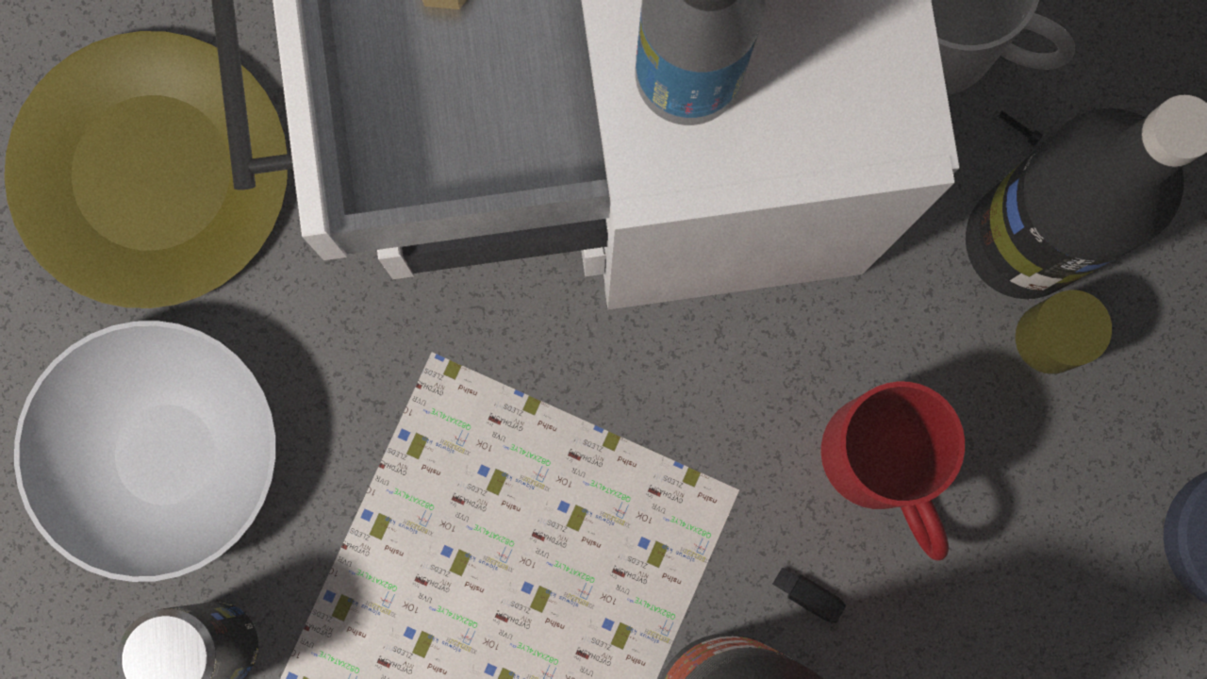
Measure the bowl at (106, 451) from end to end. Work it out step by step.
Actual size ~ 15.2 cm
Edges: (14, 451), (274, 451)
Apparent size = 274 - 14 = 260 px
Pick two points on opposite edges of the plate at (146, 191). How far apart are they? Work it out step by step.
Actual size ~ 17.4 cm
Edges: (67, 56), (205, 292)
Apparent size = sqrt((205 - 67)**2 + (292 - 56)**2) = 273 px
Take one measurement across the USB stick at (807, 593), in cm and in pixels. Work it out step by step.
Actual size ~ 4.6 cm
Edges: (777, 575), (841, 614)
Apparent size = sqrt((841 - 777)**2 + (614 - 575)**2) = 75 px
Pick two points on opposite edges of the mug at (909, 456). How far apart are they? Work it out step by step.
Actual size ~ 7.5 cm
Edges: (873, 508), (947, 403)
Apparent size = sqrt((947 - 873)**2 + (508 - 403)**2) = 128 px
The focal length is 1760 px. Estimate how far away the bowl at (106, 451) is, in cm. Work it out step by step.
Distance from the camera = focal length * actual size / apparent size = 1760 * 15.2 / 260 = 102.9 cm
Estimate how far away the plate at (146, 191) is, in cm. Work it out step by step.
Distance from the camera = focal length * actual size / apparent size = 1760 * 17.4 / 273 = 112.2 cm
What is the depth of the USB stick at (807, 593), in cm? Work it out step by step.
Distance from the camera = focal length * actual size / apparent size = 1760 * 4.6 / 75 = 107.9 cm
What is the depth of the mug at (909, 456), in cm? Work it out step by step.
Distance from the camera = focal length * actual size / apparent size = 1760 * 7.5 / 128 = 103.1 cm
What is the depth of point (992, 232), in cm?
104.4
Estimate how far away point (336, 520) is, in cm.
109.0
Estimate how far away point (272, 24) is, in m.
1.127
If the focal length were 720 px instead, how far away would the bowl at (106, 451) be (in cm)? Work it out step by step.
Distance from the camera = focal length * actual size / apparent size = 720 * 15.2 / 260 = 42.1 cm
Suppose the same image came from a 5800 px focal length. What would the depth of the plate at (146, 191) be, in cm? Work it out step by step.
Distance from the camera = focal length * actual size / apparent size = 5800 * 17.4 / 273 = 369.7 cm
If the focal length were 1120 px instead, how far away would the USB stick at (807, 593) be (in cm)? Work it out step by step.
Distance from the camera = focal length * actual size / apparent size = 1120 * 4.6 / 75 = 68.7 cm
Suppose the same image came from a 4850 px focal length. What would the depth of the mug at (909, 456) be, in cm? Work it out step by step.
Distance from the camera = focal length * actual size / apparent size = 4850 * 7.5 / 128 = 284.2 cm
